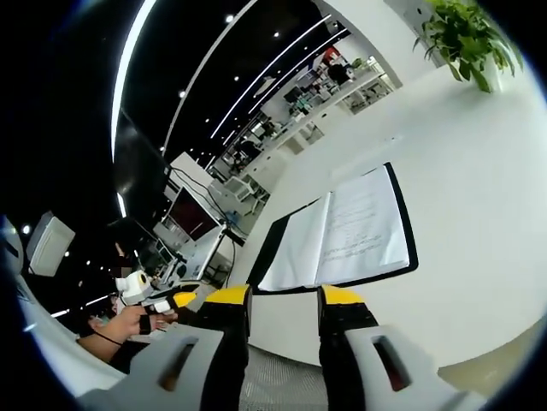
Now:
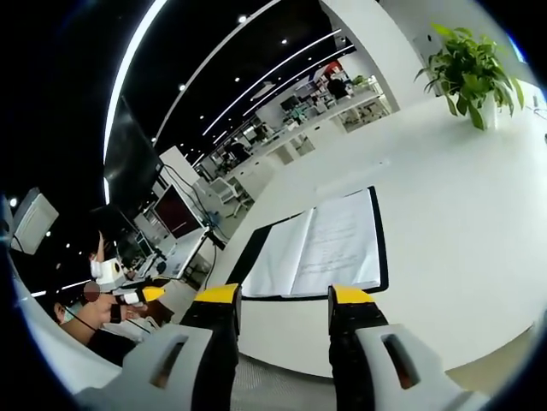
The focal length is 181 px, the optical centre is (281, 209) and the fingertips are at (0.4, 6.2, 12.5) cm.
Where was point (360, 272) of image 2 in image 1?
[387, 253]
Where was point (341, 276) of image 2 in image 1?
[367, 259]
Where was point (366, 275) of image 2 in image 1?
[393, 255]
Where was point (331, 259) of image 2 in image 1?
[355, 241]
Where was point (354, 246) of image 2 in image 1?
[377, 225]
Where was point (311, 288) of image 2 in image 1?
[336, 275]
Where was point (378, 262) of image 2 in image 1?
[404, 240]
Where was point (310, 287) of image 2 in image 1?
[335, 274]
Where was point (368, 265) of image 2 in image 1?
[395, 244]
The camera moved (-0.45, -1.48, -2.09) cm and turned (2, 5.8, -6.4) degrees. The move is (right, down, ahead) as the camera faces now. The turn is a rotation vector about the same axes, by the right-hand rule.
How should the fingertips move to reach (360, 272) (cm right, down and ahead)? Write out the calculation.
Same point in image 1: (387, 253)
Lens distortion: too large to triangulate
Depth ≈ 28.1 cm
Right of the camera ≈ 14.0 cm
Down from the camera ≈ 11.0 cm
From the fingertips = (right, down, depth) - fingertips = (14.0, 11.0, 28.1) - (0.4, 6.2, 12.5) = (13.6, 4.8, 15.6) cm
Between the fingers? no
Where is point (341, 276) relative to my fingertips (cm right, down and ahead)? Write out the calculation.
Same point in image 1: (367, 259)
Lens distortion: too large to triangulate
Depth ≈ 30.3 cm
Right of the camera ≈ 11.1 cm
Down from the camera ≈ 12.4 cm
From the fingertips = (right, down, depth) - fingertips = (11.1, 12.4, 30.3) - (0.4, 6.2, 12.5) = (10.7, 6.2, 17.8) cm
Between the fingers? no
